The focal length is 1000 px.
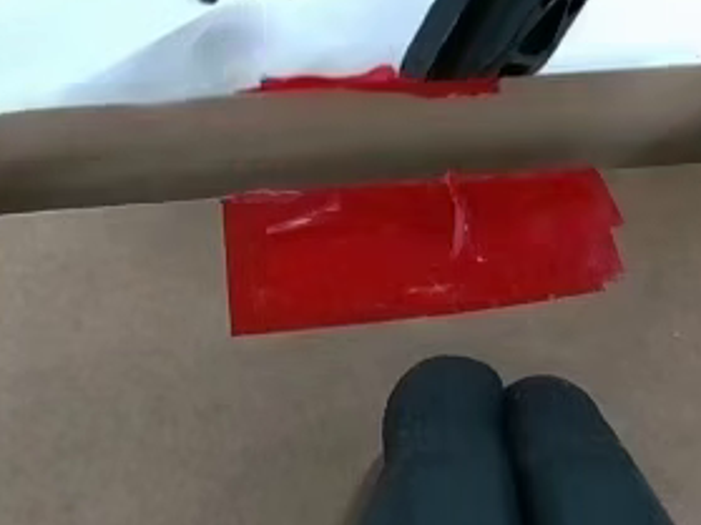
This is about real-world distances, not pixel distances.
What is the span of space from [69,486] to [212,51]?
0.524 ft

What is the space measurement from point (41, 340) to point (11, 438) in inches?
0.58

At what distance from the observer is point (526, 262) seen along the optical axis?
0.431ft

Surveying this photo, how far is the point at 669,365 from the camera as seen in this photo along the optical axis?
4.60 inches

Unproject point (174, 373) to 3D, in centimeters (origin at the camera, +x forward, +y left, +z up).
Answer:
(11.7, 2.0, -1.3)

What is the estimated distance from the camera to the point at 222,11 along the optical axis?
0.848 feet

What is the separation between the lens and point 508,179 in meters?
0.147

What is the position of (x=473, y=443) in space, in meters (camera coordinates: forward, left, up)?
(0.075, -0.010, -0.014)

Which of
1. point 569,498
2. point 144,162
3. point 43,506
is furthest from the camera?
point 144,162

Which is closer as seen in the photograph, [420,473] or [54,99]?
[420,473]

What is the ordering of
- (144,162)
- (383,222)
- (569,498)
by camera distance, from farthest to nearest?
1. (144,162)
2. (383,222)
3. (569,498)

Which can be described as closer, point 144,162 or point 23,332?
point 23,332

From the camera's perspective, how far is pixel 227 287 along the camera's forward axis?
12.8cm

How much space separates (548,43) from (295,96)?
5.2cm

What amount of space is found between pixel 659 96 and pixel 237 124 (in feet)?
0.286

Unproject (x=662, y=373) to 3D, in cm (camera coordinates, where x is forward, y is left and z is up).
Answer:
(11.6, -3.7, -1.3)

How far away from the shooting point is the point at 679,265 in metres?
0.130

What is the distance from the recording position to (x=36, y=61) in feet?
0.815

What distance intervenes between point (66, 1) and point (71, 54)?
2.1 centimetres

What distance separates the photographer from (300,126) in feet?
0.640

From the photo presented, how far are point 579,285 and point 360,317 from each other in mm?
29

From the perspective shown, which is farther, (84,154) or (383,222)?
(84,154)

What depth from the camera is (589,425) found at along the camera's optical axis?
3.16 inches
